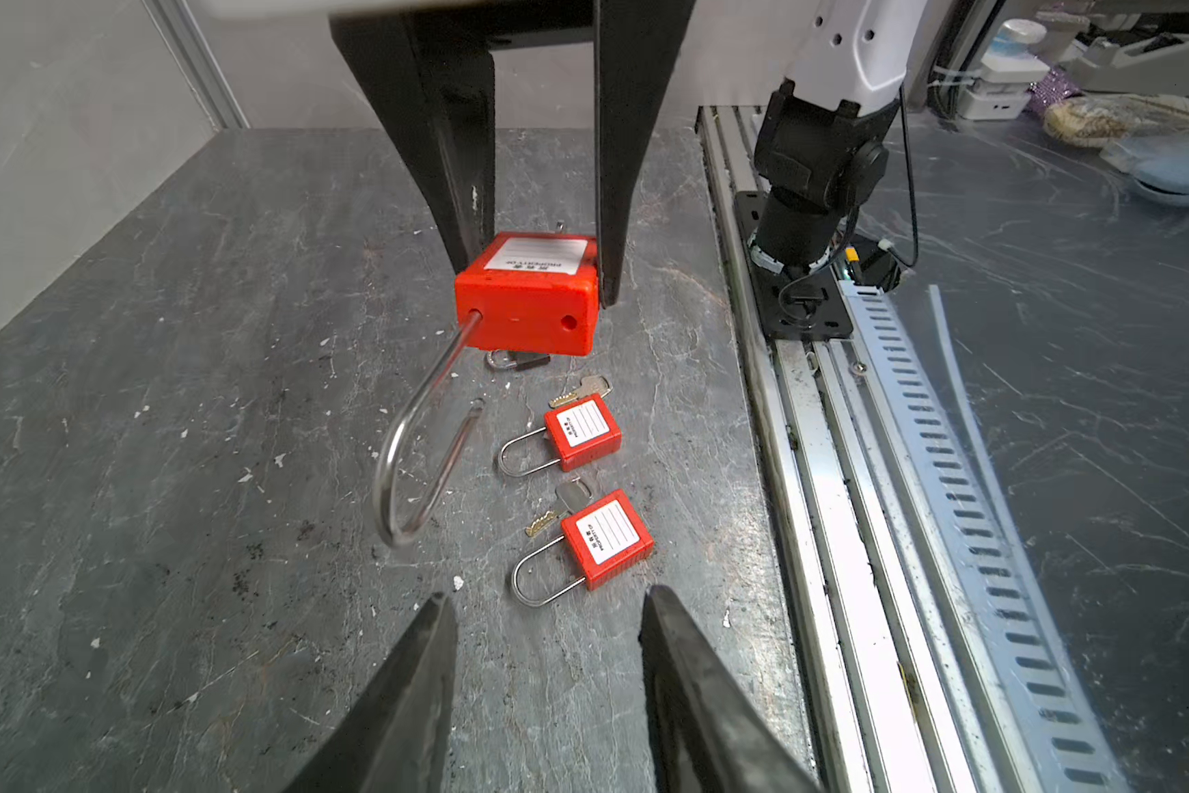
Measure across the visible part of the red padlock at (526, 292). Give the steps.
Physical size ≈ 4.0 cm
Edge pixels: (455, 289), (599, 296)
Apparent size = √((599 - 455)² + (296 - 289)²) = 144 px
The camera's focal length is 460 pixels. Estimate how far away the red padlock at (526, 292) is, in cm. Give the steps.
Distance = focal length · physical size / apparent size = 460 · 4.0 / 144 = 12.8 cm
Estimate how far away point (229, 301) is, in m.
0.460
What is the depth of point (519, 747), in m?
0.236
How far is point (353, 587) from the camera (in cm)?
28.8
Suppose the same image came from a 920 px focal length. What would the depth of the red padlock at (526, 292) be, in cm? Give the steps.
Distance = focal length · physical size / apparent size = 920 · 4.0 / 144 = 25.6 cm
